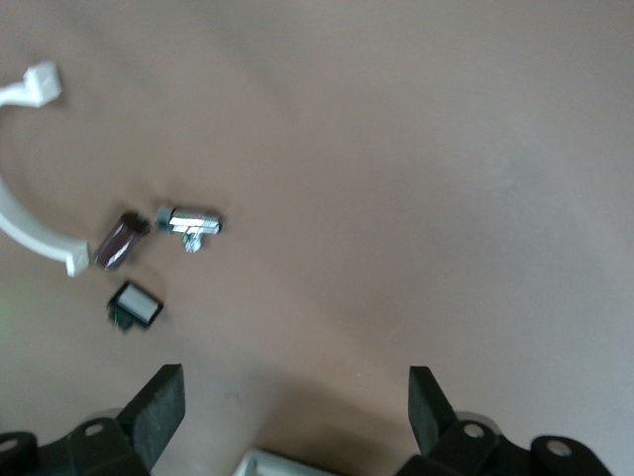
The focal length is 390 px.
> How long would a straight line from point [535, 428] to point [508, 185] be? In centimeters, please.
I'd say 34.1 cm.
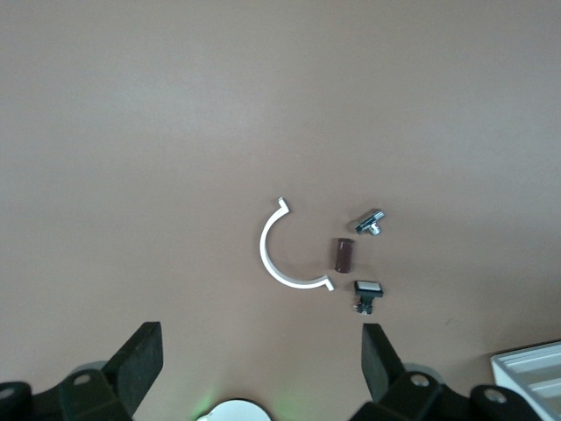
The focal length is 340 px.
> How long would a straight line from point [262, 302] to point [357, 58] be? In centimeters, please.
I'd say 48.8 cm.
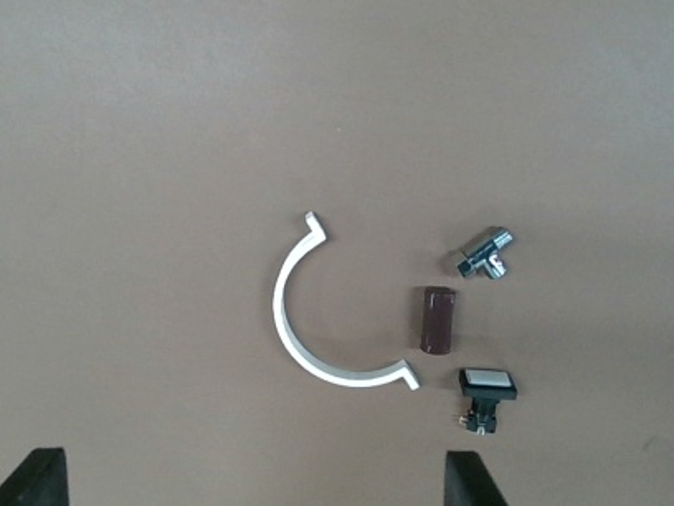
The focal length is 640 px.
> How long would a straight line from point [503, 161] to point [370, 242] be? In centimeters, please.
I'd say 14.5 cm.
